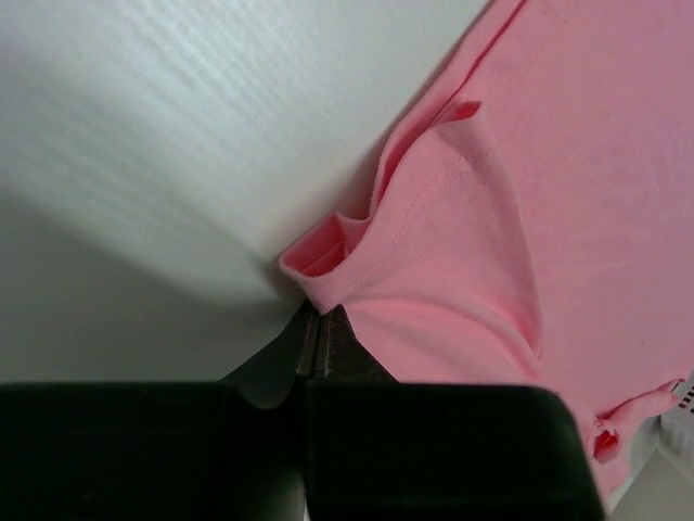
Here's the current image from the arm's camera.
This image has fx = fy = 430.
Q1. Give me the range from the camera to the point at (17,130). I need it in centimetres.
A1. 8.7 centimetres, roughly.

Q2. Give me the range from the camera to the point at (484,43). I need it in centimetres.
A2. 14.9 centimetres, roughly.

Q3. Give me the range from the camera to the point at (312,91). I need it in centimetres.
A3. 12.0 centimetres, roughly.

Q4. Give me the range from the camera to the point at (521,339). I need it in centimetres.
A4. 23.3 centimetres, roughly.

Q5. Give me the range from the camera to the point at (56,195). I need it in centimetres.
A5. 9.6 centimetres, roughly.

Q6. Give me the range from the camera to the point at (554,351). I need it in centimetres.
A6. 28.5 centimetres, roughly.

